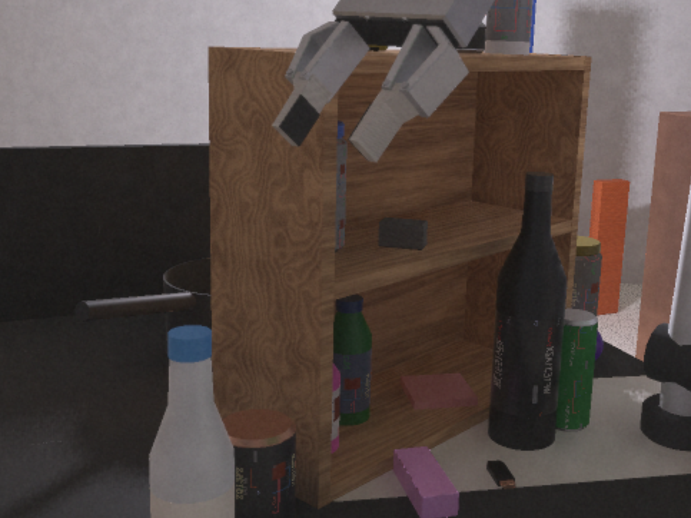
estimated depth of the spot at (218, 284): 89.5 cm.
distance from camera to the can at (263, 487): 72.0 cm.
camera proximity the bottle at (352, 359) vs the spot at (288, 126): The spot at (288, 126).
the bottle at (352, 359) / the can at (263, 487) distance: 26.1 cm.
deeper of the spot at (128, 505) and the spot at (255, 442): The spot at (128, 505).
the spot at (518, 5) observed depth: 99.9 cm.
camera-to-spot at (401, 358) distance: 115.2 cm.
